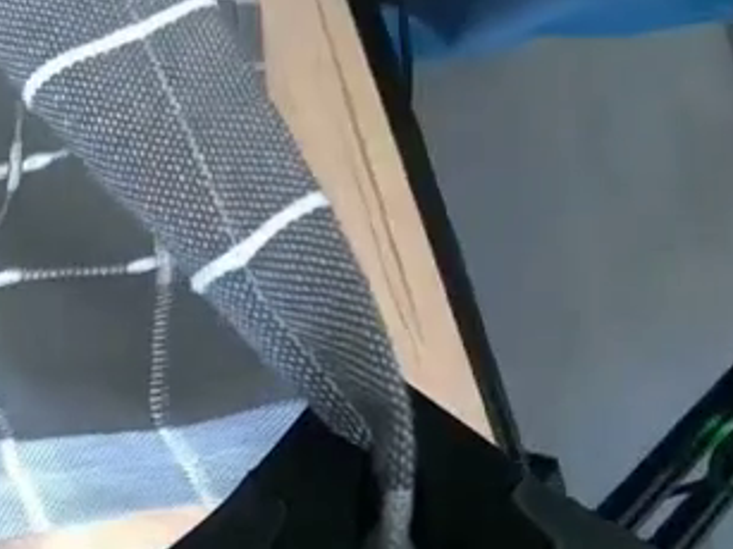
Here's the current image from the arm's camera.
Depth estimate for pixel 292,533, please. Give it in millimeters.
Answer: 61mm
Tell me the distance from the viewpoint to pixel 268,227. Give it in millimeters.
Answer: 85mm
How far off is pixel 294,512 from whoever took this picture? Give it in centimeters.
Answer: 6.4cm
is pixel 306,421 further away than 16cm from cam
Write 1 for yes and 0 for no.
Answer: 0
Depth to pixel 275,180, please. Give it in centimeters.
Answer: 8.6cm
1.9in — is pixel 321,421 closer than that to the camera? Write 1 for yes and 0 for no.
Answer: 0
